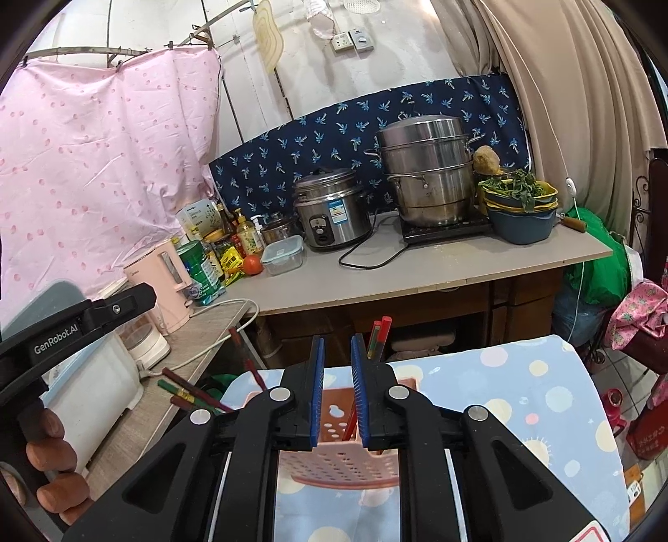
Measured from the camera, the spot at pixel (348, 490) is 24.8 cm away.
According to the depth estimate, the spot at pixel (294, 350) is 89.0 cm from the camera.
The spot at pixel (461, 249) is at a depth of 64.9 cm.
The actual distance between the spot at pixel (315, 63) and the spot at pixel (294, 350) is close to 123.8 cm.
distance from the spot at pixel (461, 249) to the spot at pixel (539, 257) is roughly 22.5 cm
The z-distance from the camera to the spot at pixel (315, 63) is 86.9 cm.
